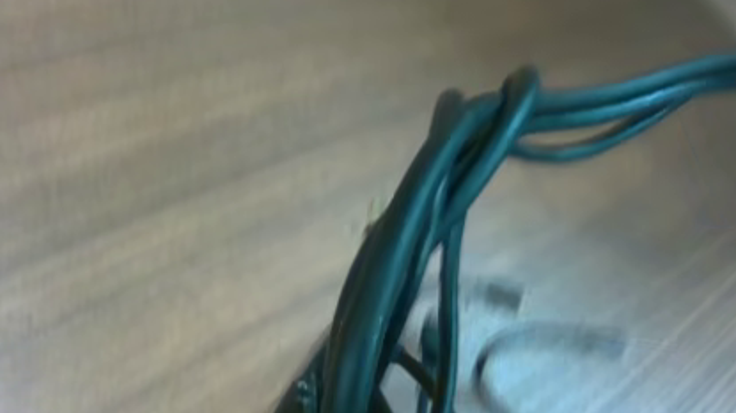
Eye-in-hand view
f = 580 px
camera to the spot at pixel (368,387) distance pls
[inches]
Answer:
approximately 3 inches
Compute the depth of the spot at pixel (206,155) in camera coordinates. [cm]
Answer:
approximately 41 centimeters
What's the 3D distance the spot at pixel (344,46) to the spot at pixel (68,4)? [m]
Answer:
approximately 0.22 meters
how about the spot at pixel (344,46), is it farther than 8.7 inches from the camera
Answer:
yes
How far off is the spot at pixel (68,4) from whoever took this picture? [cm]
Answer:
approximately 42 centimeters
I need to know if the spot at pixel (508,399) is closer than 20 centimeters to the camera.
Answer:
no
